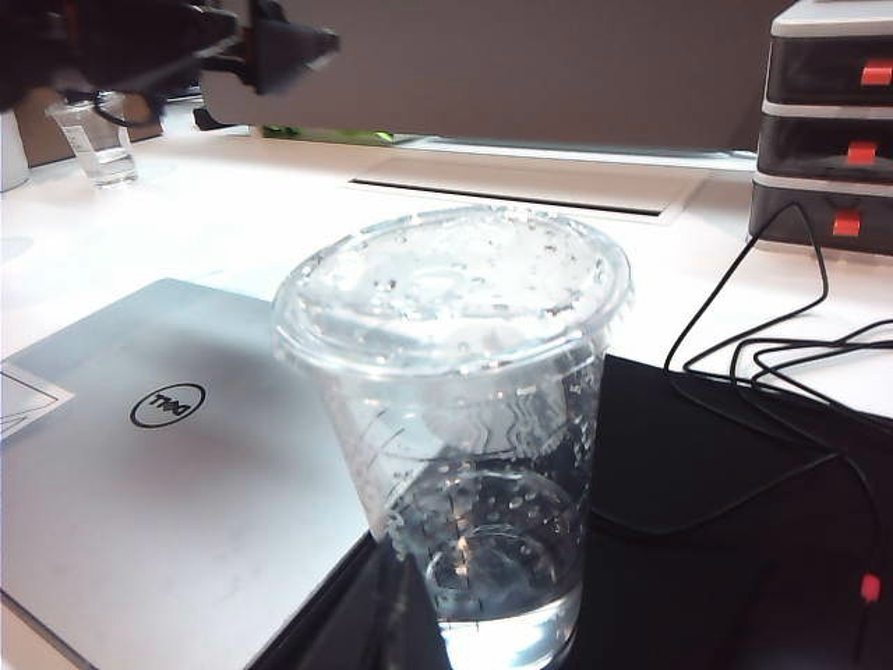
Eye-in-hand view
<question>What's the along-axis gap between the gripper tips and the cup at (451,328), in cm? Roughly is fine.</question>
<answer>Around 6 centimetres to go.</answer>
